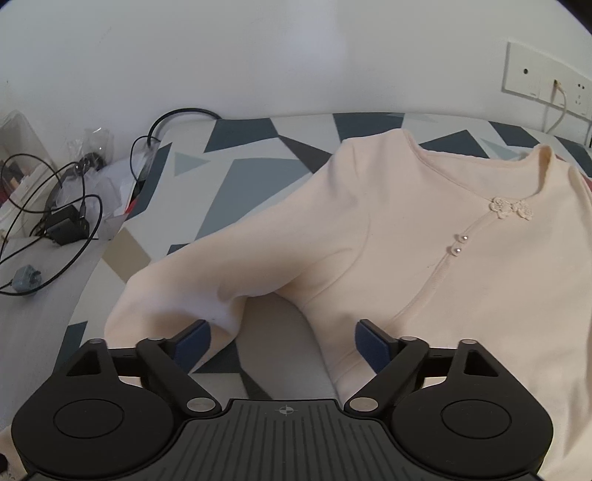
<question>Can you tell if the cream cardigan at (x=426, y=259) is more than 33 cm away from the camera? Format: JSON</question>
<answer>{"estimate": false}</answer>
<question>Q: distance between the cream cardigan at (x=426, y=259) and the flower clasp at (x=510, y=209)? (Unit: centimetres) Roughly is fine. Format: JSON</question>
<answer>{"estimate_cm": 13}</answer>
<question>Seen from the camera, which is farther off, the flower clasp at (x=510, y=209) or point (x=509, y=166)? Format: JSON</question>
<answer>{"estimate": "point (x=509, y=166)"}</answer>
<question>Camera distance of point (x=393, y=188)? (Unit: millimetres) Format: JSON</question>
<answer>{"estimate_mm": 231}</answer>
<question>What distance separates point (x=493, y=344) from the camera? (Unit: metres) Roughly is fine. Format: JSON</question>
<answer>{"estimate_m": 0.15}</answer>
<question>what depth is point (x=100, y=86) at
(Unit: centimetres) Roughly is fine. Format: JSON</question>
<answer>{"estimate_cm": 33}</answer>
